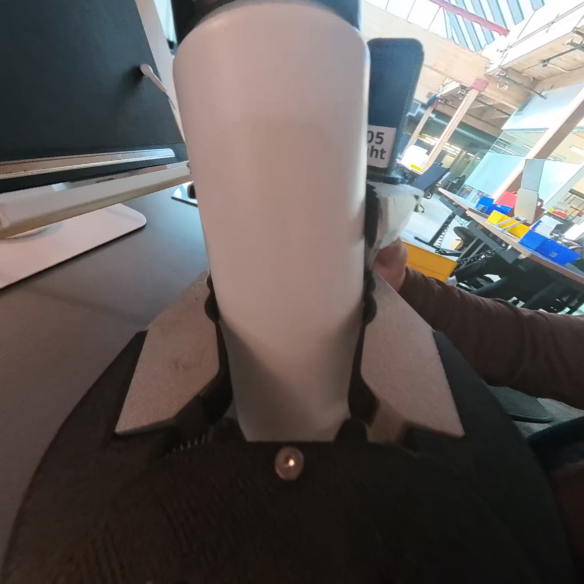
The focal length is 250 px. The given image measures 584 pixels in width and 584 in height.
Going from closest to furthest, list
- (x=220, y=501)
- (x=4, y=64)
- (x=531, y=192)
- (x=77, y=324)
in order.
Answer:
1. (x=220, y=501)
2. (x=4, y=64)
3. (x=77, y=324)
4. (x=531, y=192)

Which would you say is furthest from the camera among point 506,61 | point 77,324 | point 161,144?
point 506,61

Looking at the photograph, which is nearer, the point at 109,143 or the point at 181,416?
the point at 181,416

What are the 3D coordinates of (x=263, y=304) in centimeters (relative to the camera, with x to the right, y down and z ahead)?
(-1.0, 0.5, 9.0)

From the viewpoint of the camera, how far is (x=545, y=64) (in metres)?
4.731

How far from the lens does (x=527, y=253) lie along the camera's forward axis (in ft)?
5.307

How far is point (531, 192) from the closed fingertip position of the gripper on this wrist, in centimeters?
266.7

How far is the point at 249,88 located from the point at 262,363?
9.1 cm

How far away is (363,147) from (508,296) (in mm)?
2697

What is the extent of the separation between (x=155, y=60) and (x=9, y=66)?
15.7 cm

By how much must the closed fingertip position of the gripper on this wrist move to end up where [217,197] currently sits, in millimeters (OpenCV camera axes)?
(-24, -17, -71)

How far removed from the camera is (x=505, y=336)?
0.294 metres

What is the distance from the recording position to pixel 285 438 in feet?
0.369

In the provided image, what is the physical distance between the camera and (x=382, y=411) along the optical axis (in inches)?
2.57

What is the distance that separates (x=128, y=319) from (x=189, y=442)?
0.179 metres

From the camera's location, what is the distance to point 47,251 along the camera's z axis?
0.740 ft

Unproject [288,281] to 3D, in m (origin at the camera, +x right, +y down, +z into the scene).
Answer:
(-0.001, -0.004, 0.086)

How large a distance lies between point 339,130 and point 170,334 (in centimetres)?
8.7

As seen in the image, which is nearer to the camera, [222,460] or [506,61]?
[222,460]

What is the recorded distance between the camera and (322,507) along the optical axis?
4.4cm

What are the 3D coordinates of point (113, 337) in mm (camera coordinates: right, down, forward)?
(-138, 35, 190)

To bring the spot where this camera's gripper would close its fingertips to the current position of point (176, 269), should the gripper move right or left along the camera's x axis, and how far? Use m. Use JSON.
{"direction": "left", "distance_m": 0.129}

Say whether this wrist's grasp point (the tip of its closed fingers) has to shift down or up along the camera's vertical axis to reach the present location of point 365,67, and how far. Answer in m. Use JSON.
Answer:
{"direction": "up", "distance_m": 0.056}

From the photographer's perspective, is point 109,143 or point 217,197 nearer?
point 217,197

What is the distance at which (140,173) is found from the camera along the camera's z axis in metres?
0.207

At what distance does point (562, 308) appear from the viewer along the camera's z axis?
1929 mm

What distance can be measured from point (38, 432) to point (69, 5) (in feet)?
0.930
